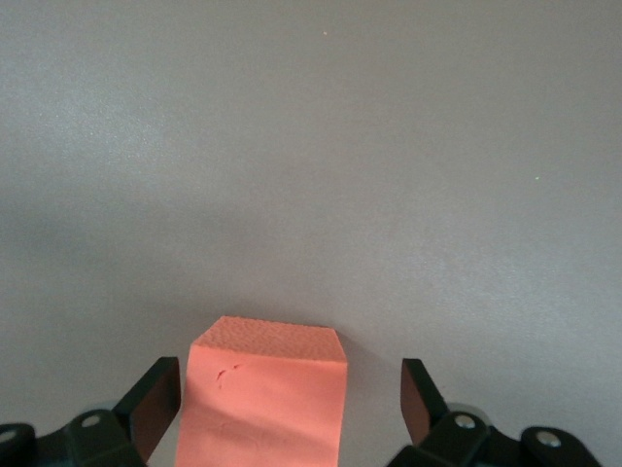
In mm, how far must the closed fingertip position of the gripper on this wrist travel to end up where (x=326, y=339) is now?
23

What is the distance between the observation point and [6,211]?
0.190 m

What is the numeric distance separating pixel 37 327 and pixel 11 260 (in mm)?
37

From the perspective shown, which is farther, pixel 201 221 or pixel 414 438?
pixel 201 221

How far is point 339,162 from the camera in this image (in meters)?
0.197

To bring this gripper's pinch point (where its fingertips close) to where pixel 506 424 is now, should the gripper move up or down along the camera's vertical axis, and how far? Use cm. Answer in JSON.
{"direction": "down", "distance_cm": 3.6}

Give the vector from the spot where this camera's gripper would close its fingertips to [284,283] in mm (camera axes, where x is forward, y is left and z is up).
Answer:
(30, 5, 39)

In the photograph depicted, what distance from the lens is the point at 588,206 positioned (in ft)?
0.658

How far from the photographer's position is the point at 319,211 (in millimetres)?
196

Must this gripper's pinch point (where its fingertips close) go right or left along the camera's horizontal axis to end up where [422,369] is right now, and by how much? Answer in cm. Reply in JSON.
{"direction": "right", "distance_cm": 5.1}

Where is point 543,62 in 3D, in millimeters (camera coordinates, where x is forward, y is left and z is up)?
(202, -124, 95)

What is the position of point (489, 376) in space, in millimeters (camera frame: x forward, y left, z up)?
(196, -92, -72)

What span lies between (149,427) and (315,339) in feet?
0.235

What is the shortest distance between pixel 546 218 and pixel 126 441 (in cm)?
21.0

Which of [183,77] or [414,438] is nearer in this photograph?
[414,438]

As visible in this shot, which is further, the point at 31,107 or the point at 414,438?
the point at 31,107

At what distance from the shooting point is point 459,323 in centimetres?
19.6

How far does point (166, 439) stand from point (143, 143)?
15.0 centimetres

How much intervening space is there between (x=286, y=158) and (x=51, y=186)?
4.76 inches

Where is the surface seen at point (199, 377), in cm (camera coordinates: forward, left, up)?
(12.9, 3.9, -4.8)

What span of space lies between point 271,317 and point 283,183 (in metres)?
0.069

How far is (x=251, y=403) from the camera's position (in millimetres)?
129

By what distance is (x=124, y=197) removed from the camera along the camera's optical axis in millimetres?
192

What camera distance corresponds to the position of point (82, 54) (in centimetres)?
19.3

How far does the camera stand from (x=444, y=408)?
11.6 centimetres
